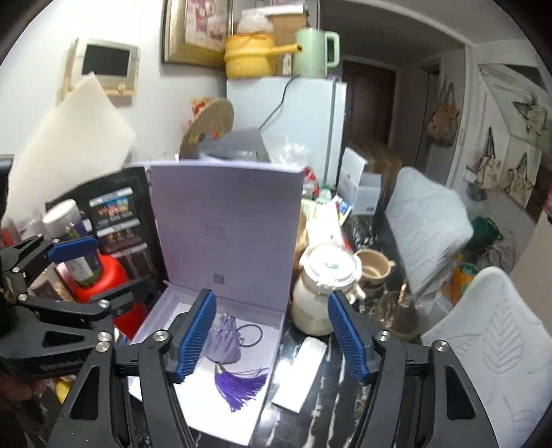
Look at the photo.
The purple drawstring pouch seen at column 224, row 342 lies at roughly 28 centimeters from the camera.
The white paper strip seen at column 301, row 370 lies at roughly 27 centimeters from the camera.
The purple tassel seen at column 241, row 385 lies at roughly 25 centimeters from the camera.
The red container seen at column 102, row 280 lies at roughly 23 centimeters from the camera.
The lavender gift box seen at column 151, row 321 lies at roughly 29 centimeters from the camera.
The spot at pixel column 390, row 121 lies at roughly 286 centimeters from the camera.
